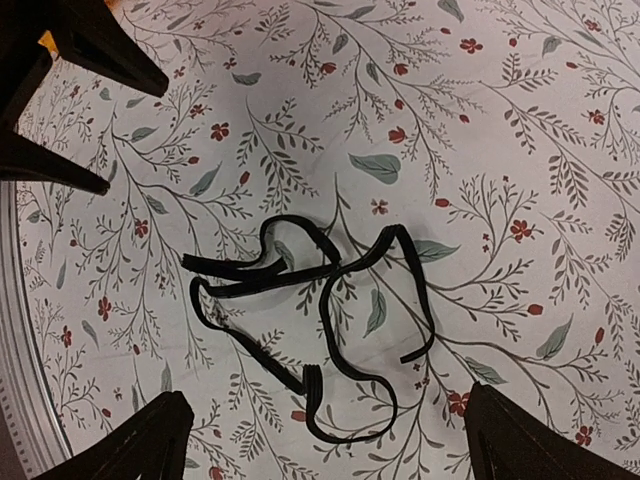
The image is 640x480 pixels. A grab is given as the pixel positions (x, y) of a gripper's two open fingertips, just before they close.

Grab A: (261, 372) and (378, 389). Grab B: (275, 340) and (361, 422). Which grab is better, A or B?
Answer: B

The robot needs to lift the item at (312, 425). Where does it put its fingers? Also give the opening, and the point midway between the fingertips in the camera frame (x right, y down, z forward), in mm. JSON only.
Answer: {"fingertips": [[283, 395], [343, 398]], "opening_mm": 35, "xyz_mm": [-5, 92, 182]}

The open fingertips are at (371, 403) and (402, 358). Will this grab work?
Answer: Yes

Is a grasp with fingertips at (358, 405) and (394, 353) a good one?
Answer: Yes

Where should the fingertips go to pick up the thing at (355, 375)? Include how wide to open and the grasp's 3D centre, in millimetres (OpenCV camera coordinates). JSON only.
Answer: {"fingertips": [[357, 395], [383, 357]], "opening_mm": 26, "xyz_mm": [27, 77, 177]}

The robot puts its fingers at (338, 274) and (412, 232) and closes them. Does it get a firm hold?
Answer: No

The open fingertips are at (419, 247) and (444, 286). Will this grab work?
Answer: No

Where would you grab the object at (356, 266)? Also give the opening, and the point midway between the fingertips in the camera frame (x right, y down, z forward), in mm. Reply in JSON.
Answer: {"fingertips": [[350, 221], [402, 286]], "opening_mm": 48, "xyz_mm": [30, 9, 190]}

